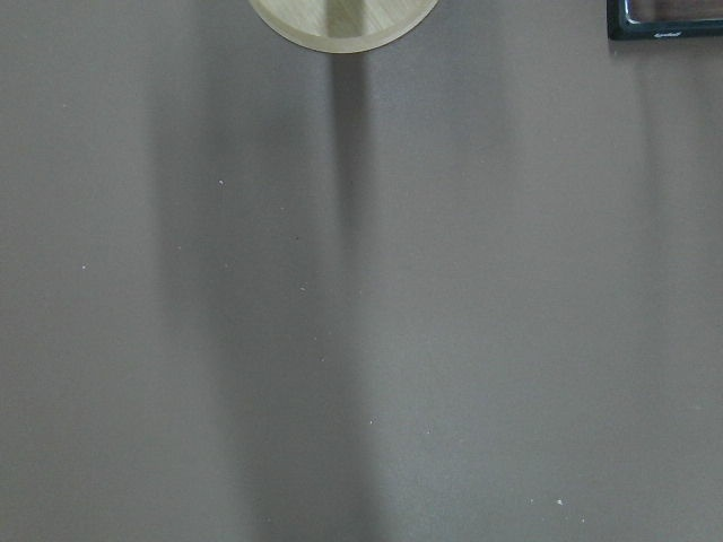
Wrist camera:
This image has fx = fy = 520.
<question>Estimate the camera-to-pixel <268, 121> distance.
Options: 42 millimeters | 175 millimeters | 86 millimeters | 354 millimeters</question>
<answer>354 millimeters</answer>
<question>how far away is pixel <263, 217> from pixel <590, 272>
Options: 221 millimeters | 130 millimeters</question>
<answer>221 millimeters</answer>
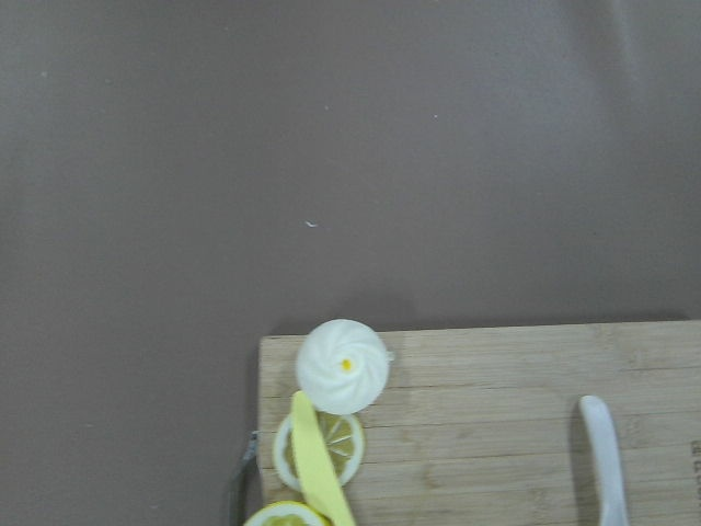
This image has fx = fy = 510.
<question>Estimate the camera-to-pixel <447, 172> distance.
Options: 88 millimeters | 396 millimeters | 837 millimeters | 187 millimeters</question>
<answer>396 millimeters</answer>
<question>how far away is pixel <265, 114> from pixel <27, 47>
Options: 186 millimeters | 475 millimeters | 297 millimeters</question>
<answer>186 millimeters</answer>
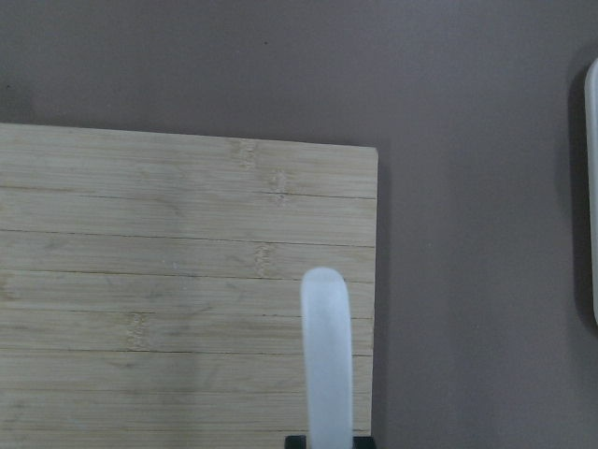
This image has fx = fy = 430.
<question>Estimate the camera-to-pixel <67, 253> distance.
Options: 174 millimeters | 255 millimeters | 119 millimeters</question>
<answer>255 millimeters</answer>
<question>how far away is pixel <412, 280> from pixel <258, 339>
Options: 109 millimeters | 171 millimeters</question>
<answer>109 millimeters</answer>
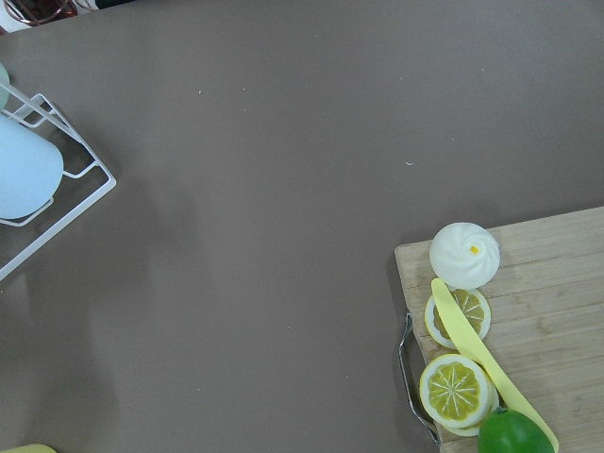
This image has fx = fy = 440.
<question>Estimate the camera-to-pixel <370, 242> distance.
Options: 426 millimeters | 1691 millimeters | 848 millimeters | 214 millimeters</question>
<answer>426 millimeters</answer>
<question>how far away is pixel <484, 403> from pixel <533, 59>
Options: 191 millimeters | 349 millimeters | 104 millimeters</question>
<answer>349 millimeters</answer>
